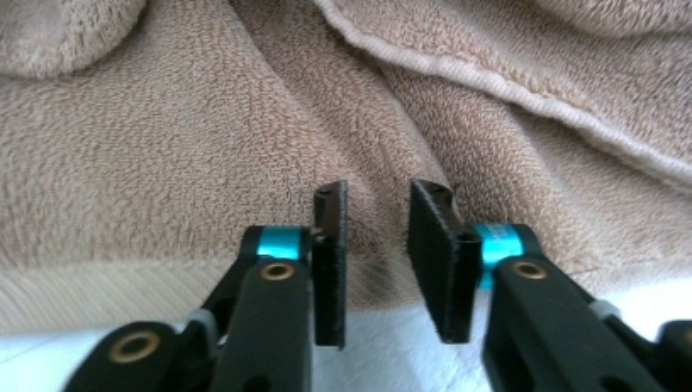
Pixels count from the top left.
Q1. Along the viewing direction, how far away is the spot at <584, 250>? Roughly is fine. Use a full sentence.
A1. From where the picture was taken, the spot at <584, 250> is about 11 centimeters away.

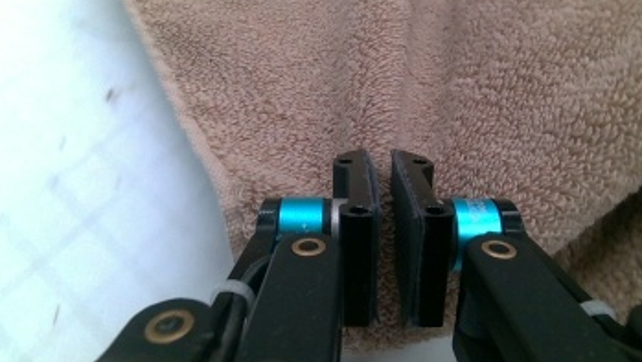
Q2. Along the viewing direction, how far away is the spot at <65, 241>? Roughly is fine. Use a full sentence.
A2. From where the picture was taken, the spot at <65, 241> is about 14 centimeters away.

